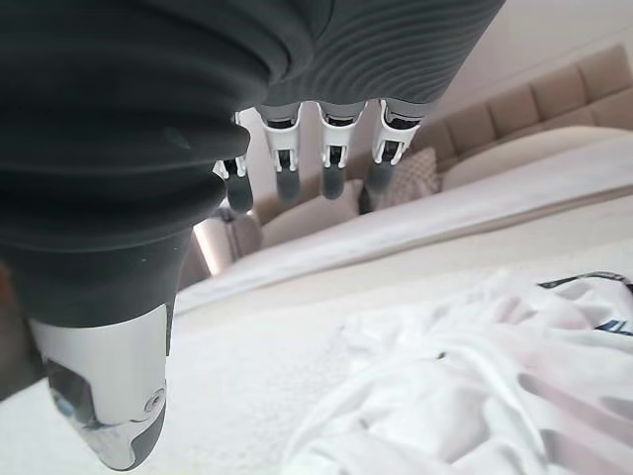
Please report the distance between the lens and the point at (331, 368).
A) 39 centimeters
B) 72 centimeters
A
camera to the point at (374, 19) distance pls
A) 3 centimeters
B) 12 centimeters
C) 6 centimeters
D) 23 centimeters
C
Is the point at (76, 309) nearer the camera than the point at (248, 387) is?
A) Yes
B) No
A
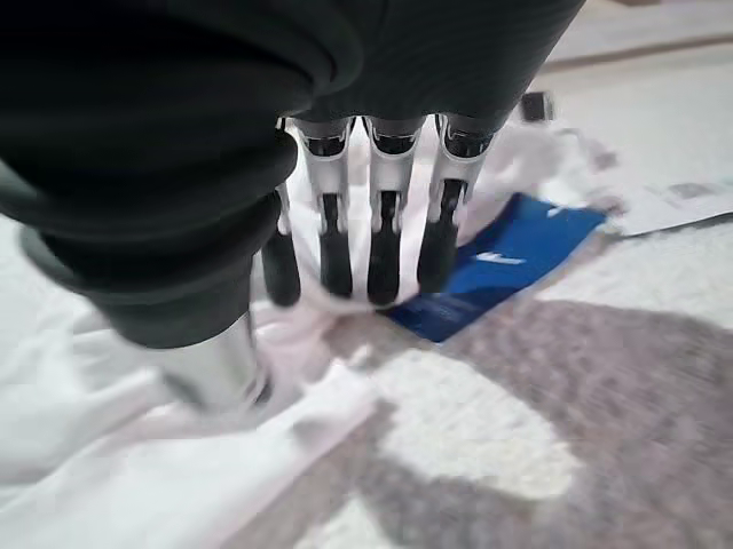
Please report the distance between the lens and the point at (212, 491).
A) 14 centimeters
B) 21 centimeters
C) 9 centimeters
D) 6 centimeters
A
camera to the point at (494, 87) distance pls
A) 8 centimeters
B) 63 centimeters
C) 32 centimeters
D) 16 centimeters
A
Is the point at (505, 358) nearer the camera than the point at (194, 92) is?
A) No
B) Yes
A
